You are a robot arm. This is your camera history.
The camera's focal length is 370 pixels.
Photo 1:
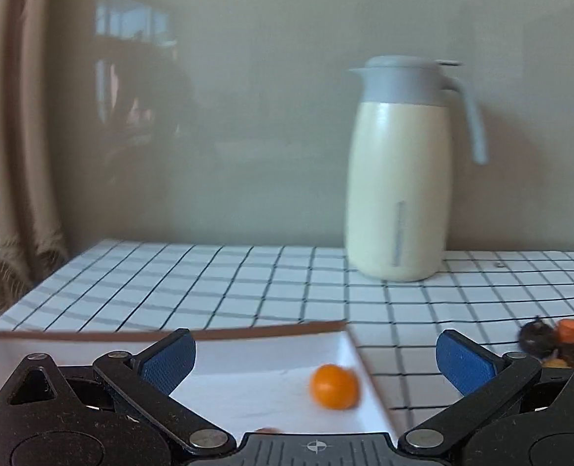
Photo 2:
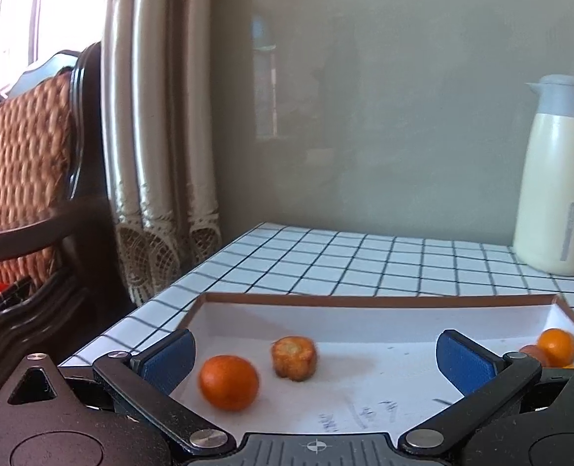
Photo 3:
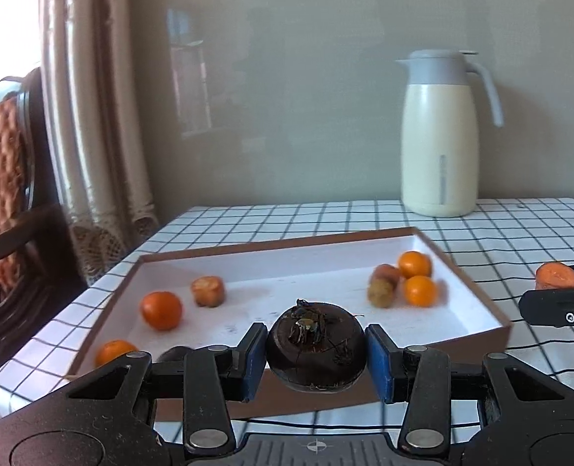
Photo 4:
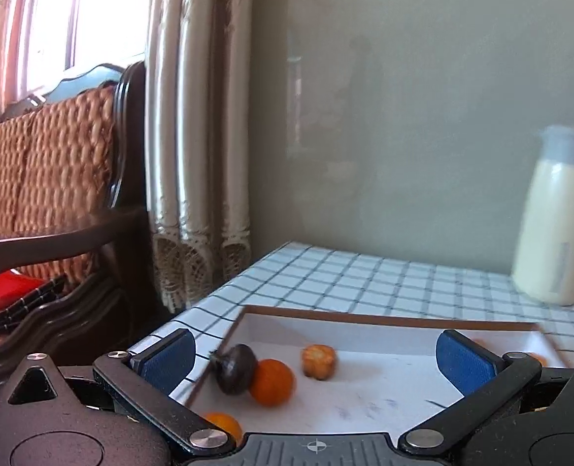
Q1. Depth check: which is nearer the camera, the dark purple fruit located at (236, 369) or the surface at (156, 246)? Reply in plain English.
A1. The dark purple fruit located at (236, 369) is closest.

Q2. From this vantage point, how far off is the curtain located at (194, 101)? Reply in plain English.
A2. Approximately 637 millimetres.

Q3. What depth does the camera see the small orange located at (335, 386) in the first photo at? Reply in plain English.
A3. Looks like 245 millimetres.

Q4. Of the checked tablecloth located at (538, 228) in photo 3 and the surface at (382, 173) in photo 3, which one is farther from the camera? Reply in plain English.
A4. Probably the surface at (382, 173) in photo 3.

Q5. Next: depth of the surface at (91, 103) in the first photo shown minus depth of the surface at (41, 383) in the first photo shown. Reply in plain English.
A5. About 490 millimetres further away.

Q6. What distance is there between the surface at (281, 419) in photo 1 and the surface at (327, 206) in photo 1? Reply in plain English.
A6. Just about 370 millimetres.

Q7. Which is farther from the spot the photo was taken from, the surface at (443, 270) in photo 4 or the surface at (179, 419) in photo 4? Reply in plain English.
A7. It would be the surface at (443, 270) in photo 4.

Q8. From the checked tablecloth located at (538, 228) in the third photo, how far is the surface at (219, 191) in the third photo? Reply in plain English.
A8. Somewhere around 623 millimetres.

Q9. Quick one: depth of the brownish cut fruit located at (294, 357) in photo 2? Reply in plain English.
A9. 268 millimetres or so.

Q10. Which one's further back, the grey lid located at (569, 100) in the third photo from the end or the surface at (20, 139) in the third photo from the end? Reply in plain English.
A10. The surface at (20, 139) in the third photo from the end is the farther one.

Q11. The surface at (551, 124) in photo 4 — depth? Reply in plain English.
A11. 507 millimetres or so.

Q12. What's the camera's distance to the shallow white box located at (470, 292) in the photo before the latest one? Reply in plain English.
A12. I'd estimate 293 millimetres.

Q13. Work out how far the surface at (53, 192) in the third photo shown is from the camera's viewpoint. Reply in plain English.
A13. It's about 724 millimetres away.

